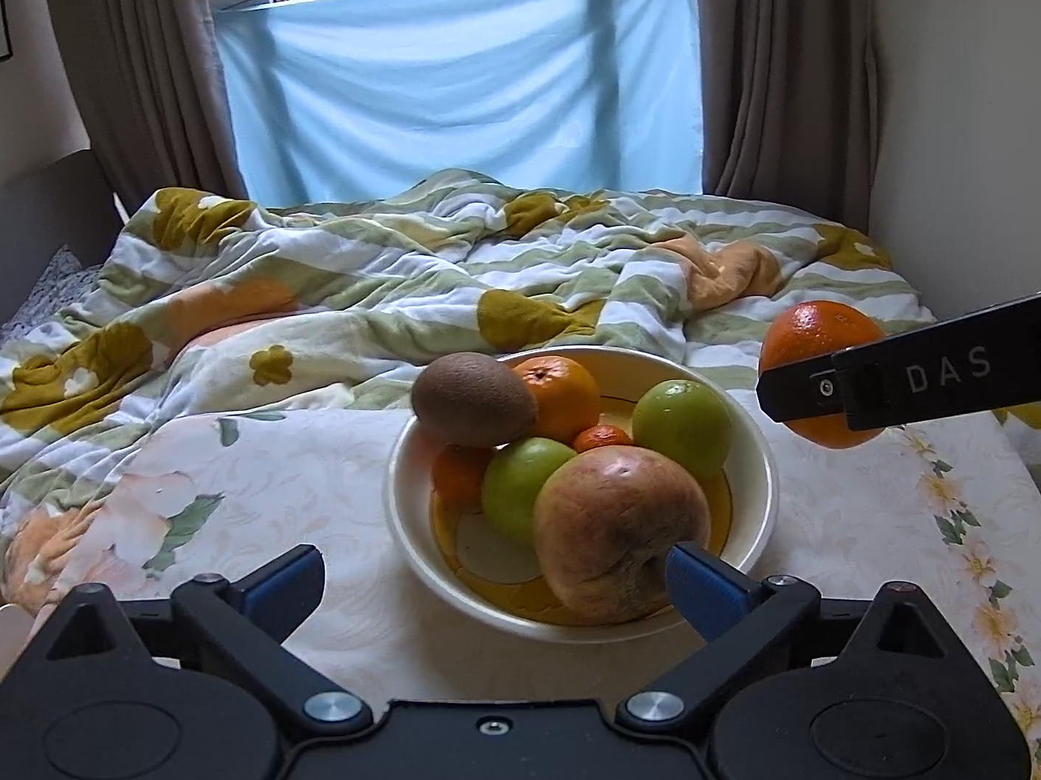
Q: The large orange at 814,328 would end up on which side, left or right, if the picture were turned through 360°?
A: Right.
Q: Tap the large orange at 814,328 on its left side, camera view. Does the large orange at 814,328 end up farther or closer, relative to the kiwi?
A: Farther.
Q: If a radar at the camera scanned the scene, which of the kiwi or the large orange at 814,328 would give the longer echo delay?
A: The kiwi.
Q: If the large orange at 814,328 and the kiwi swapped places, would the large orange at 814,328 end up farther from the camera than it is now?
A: Yes.
